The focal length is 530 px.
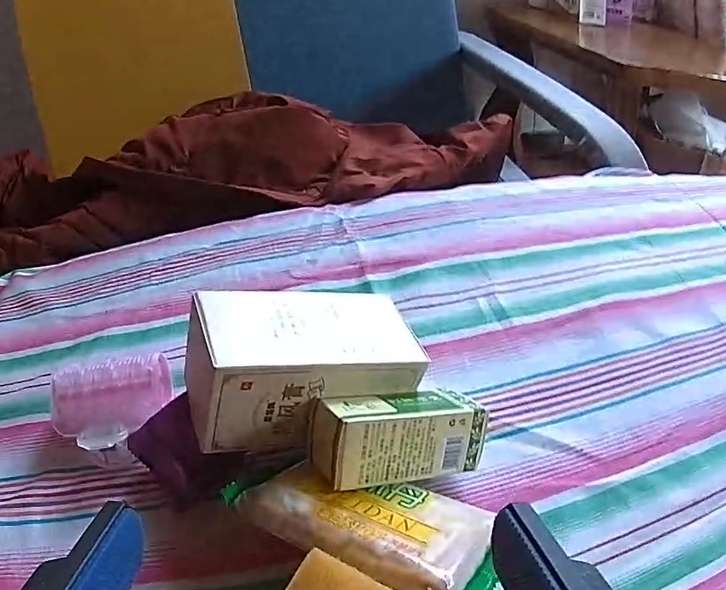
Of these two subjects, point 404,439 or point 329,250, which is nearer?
point 404,439

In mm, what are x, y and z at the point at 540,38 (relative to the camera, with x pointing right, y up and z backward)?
(344, 496, -880)

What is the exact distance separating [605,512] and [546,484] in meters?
0.032

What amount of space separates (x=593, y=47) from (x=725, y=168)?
339mm

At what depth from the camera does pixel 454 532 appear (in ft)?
0.563

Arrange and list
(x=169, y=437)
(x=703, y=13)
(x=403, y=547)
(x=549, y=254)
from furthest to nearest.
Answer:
(x=703, y=13)
(x=549, y=254)
(x=169, y=437)
(x=403, y=547)

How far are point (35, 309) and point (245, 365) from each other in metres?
0.255

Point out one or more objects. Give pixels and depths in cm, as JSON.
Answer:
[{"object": "cartons", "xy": [254, 403], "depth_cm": 20.1}, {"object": "striped tabletop", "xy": [628, 312], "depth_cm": 31.0}]

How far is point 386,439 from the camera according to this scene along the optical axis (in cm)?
19.6

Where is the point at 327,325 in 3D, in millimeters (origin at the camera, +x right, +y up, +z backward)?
(-15, -13, -226)

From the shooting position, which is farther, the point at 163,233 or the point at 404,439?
the point at 163,233

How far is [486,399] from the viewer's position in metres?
0.265

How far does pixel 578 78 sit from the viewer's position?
856 millimetres

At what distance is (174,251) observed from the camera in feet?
1.257

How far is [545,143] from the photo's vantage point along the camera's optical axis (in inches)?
50.83

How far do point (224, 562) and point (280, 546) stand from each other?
2.6 centimetres

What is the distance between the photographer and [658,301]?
1.042 feet

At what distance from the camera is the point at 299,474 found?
0.668ft
